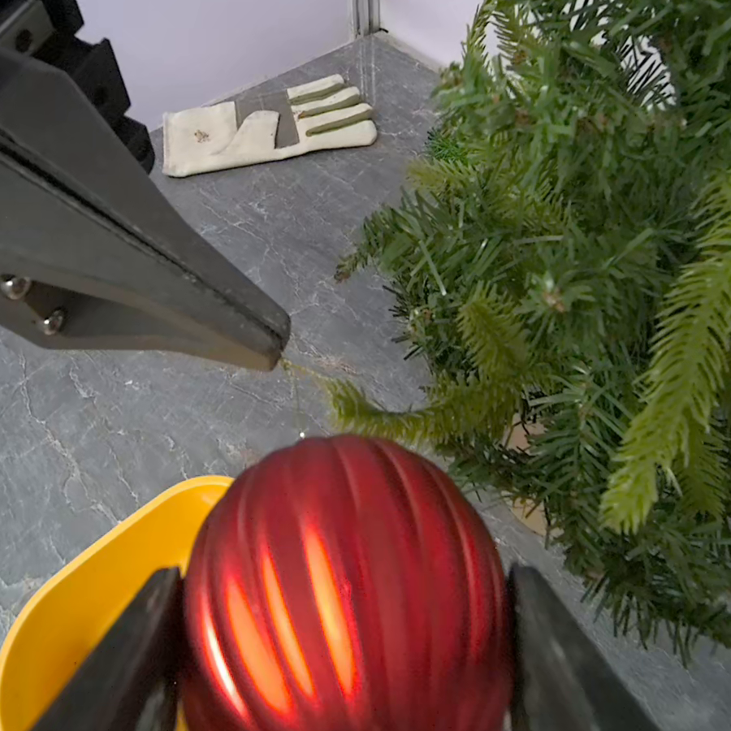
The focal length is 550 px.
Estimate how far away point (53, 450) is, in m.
0.434
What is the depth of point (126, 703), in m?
0.071
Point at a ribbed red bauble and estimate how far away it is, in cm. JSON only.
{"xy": [344, 688], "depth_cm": 7.0}
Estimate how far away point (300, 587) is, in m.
0.074
